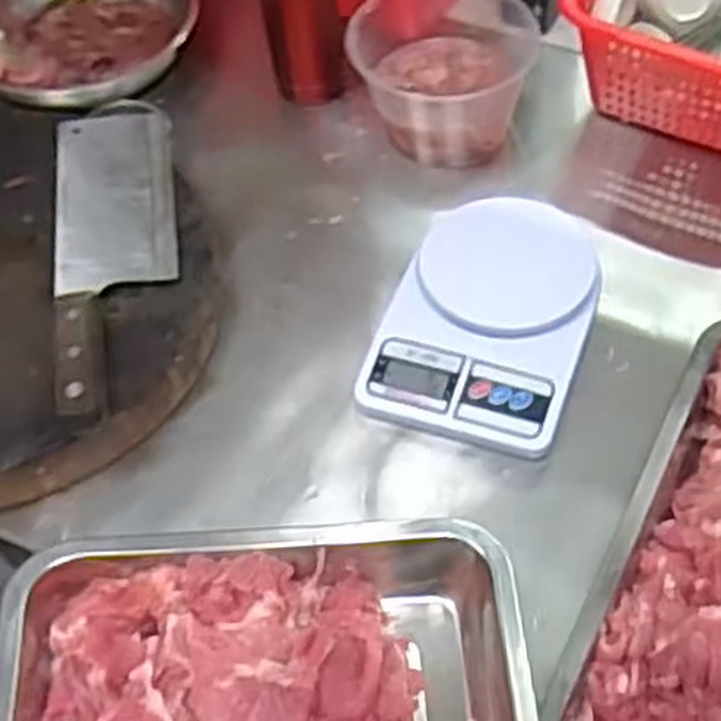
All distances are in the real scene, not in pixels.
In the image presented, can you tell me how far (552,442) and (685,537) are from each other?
11.8 cm

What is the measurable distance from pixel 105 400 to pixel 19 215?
0.619 feet

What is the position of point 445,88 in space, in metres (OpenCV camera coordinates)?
(0.069, -0.207, 0.821)

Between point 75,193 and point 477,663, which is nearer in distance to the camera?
point 477,663

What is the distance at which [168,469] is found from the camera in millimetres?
669

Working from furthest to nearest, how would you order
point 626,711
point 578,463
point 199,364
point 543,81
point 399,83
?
point 543,81, point 399,83, point 199,364, point 578,463, point 626,711

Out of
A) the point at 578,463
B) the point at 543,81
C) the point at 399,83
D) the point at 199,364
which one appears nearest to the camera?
the point at 578,463

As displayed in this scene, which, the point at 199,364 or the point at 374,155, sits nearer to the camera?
the point at 199,364

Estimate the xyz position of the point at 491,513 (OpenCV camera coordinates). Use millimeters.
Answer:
(82, 96, 628)

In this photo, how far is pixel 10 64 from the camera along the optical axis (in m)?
0.91

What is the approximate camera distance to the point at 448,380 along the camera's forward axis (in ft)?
2.20

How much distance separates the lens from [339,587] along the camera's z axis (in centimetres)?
55.0

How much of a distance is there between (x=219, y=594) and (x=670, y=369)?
1.112 feet

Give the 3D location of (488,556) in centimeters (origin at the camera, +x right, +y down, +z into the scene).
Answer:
(6.8, 10.5, 53.2)

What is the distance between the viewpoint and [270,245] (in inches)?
30.95

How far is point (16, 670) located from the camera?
496 millimetres

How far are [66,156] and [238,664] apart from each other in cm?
43.6

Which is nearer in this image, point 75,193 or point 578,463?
point 578,463

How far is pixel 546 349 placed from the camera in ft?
2.21

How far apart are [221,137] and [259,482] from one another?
335mm

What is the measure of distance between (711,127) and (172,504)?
491 mm

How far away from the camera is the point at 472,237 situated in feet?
2.35

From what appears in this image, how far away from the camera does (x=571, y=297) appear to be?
693mm
